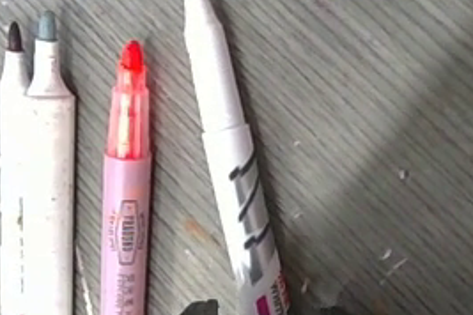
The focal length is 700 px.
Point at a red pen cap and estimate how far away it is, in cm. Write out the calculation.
Position in the image: (130, 121)
Edges: (128, 43), (128, 158)
Size in pixels = 158 − 43 = 115 px
Real size ≈ 2.5 cm
Distance from the camera = focal length × real size ÷ size in pixels = 700 × 2.5 ÷ 115 = 15.2 cm
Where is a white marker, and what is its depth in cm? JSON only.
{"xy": [263, 298], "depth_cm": 14.9}
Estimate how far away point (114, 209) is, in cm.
16.4
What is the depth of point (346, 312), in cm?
13.8
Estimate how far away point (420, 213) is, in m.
0.13
